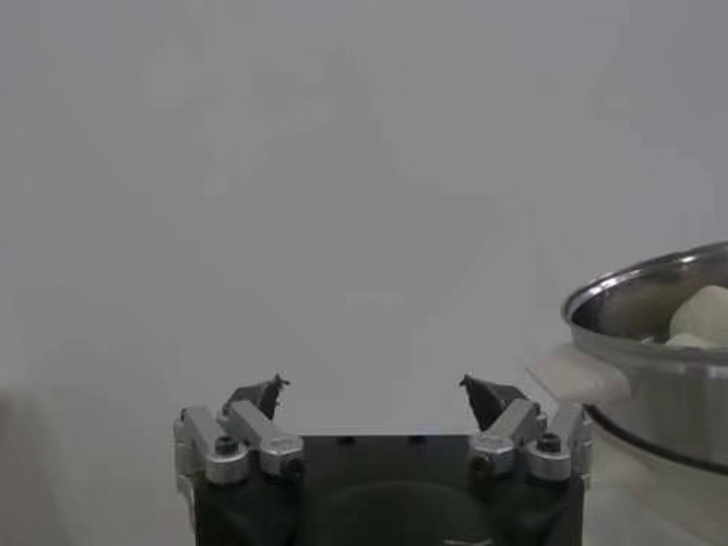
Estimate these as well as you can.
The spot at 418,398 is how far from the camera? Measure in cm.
66.4
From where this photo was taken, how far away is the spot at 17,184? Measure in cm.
58.5
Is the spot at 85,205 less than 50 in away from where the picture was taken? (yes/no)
Yes.
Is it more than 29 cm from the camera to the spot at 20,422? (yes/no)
Yes.
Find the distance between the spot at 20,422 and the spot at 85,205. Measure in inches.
11.9
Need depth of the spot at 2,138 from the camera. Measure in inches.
22.7
